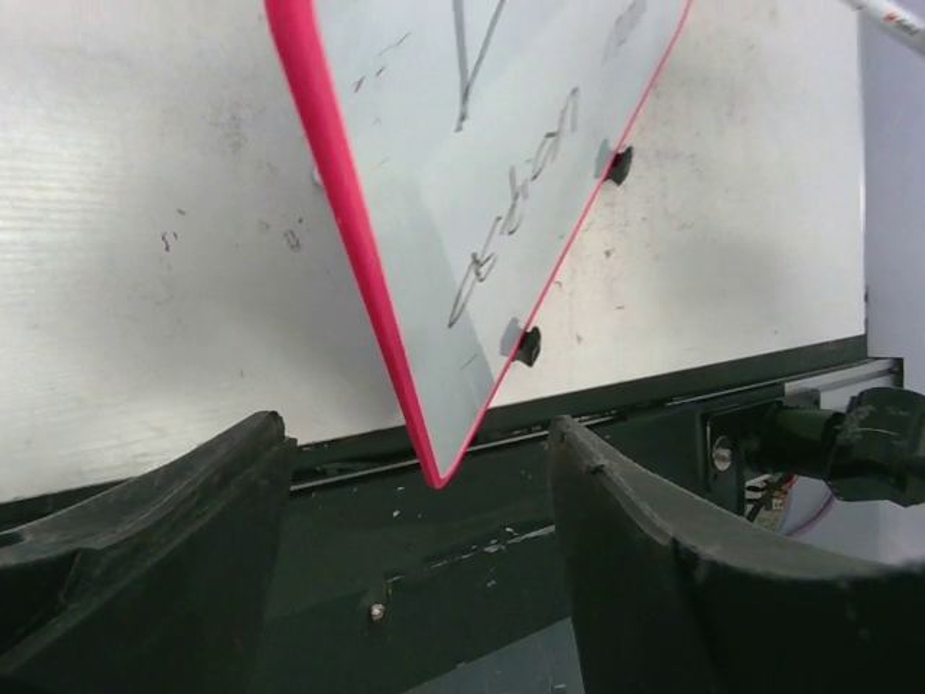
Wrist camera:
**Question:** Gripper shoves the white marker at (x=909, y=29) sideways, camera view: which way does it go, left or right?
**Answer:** right

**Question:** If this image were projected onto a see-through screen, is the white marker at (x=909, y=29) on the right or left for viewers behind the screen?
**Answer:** left

